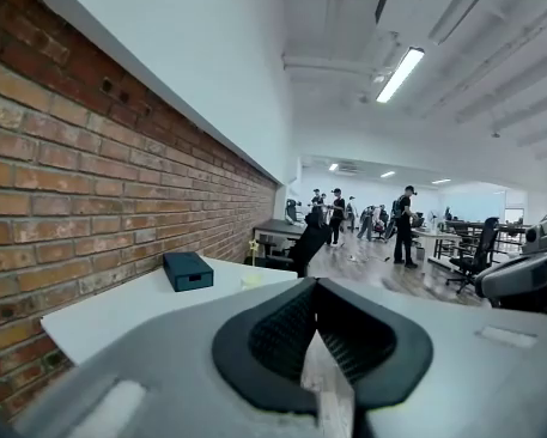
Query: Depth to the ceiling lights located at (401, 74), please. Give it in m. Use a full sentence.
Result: From the lens, the ceiling lights located at (401, 74) is about 1.442 metres away.
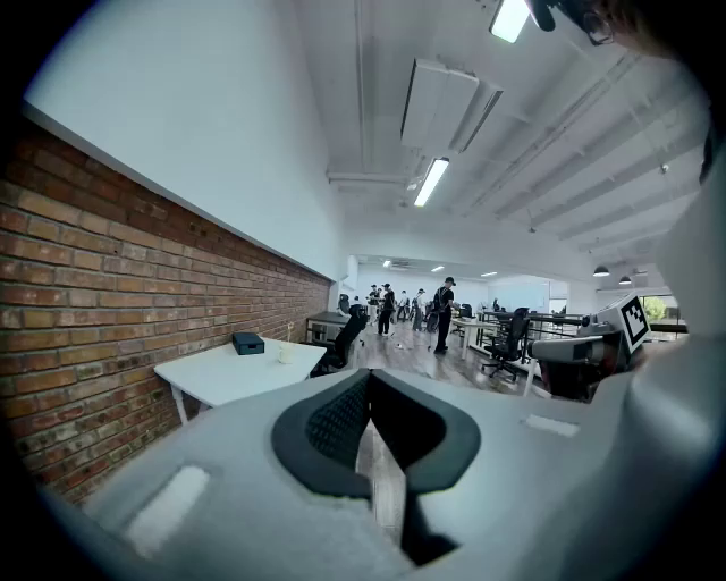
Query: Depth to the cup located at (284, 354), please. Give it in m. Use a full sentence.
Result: From the lens, the cup located at (284, 354) is about 0.808 metres away.
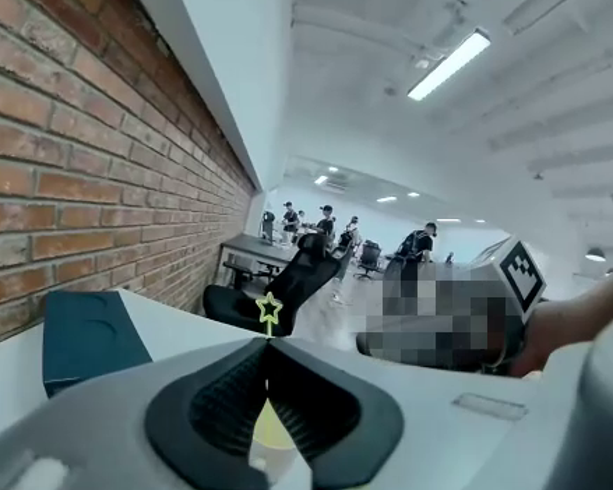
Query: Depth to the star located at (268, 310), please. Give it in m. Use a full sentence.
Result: From the lens, the star located at (268, 310) is about 0.308 metres away.
